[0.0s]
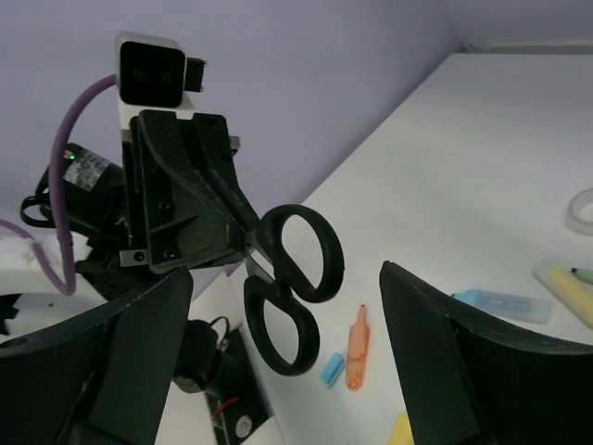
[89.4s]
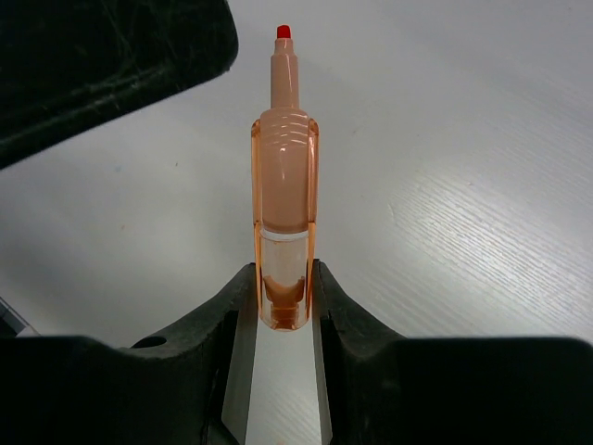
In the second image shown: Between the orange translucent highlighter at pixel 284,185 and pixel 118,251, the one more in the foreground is the orange translucent highlighter at pixel 284,185.
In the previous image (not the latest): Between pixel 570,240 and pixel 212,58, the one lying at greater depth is pixel 212,58.
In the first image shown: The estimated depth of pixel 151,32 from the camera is 59.9 cm.
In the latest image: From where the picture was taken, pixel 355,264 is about 25.0 cm away.
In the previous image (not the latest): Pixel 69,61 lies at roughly 57.8 cm from the camera.
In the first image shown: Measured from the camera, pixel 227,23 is 63.6 cm away.
